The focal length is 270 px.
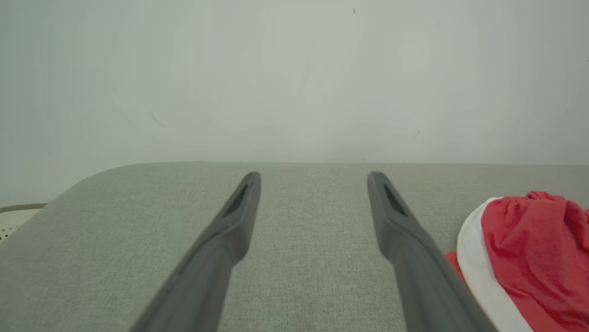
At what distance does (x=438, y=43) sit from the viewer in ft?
1.642

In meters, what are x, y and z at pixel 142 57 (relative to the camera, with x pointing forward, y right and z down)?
(0.500, -0.282, -0.201)

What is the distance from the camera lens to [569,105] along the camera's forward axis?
1.840ft

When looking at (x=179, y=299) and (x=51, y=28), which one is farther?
(x=51, y=28)

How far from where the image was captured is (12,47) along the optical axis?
0.481 metres

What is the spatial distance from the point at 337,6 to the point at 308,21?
59mm

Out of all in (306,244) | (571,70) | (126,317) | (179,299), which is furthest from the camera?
(571,70)

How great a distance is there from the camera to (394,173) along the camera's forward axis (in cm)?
41.0

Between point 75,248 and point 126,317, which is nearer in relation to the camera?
point 126,317

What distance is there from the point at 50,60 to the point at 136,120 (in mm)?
180

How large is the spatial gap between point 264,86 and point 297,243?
1.166 ft

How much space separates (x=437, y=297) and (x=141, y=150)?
0.634 meters

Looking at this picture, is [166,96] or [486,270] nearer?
[486,270]

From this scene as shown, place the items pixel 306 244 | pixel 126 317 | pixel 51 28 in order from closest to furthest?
pixel 126 317
pixel 306 244
pixel 51 28

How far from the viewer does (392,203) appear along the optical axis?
3.48 inches

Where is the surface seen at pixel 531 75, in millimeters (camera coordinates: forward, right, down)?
(530, 507, -193)

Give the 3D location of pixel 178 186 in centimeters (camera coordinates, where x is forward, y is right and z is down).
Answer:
(36.5, -15.2, 2.6)

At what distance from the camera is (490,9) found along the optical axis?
47.3 cm

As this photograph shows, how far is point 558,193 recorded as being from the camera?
359 mm

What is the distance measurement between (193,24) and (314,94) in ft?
0.836

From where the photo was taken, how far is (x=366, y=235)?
0.276m

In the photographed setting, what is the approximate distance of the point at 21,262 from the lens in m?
0.258

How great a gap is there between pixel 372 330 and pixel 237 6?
50.8 centimetres
